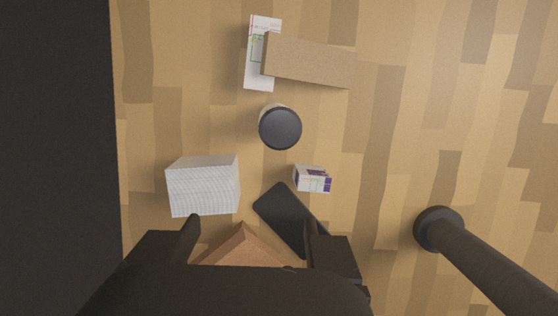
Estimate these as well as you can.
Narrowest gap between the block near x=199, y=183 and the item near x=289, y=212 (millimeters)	28
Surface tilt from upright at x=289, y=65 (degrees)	68
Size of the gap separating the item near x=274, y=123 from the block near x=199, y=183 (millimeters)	60
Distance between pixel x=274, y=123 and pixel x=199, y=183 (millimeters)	147
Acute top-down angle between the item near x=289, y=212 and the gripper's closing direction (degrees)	48
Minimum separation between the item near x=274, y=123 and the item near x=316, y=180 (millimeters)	56
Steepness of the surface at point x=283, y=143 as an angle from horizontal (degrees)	0
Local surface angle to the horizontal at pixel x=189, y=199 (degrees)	0
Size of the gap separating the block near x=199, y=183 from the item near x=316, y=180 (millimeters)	91
